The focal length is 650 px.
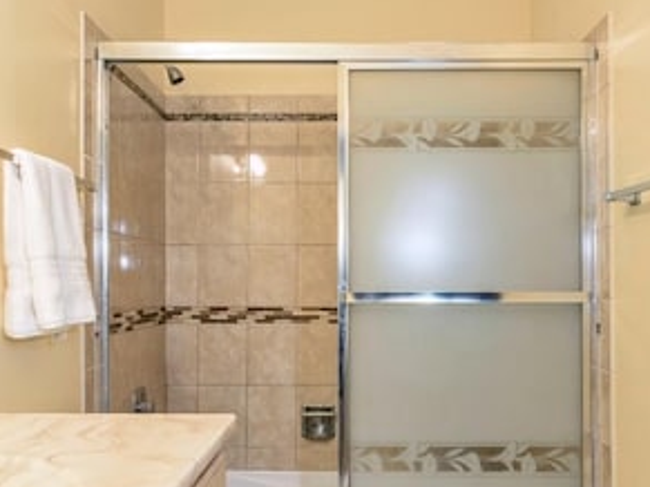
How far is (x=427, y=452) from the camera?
200cm

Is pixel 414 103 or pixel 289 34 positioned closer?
pixel 414 103

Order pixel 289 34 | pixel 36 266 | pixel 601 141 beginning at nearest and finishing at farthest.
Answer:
pixel 36 266 < pixel 601 141 < pixel 289 34

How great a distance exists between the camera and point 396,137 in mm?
2044

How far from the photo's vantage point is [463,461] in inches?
78.1

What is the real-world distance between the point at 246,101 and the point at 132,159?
69 centimetres

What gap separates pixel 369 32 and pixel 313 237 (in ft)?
2.97

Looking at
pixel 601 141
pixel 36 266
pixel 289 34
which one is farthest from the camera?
pixel 289 34

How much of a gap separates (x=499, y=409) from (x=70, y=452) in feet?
4.81

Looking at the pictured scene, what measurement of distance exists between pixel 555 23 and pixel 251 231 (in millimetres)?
1484

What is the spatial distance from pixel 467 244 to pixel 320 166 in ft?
3.66

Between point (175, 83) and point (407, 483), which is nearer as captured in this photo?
point (407, 483)

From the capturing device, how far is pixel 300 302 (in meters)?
2.93

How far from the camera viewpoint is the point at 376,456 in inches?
79.0

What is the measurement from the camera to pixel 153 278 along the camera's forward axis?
275 centimetres

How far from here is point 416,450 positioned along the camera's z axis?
2000 millimetres

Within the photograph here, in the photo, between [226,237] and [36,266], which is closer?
[36,266]

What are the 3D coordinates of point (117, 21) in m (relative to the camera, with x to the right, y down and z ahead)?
(-0.70, -0.74, 2.29)

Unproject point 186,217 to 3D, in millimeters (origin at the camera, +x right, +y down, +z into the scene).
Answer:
(-623, -107, 2977)

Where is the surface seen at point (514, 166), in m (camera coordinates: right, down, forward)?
(0.59, -0.23, 2.02)

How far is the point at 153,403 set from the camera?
2.66 meters

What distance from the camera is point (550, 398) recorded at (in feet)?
6.47

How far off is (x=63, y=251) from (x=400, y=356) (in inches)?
40.5
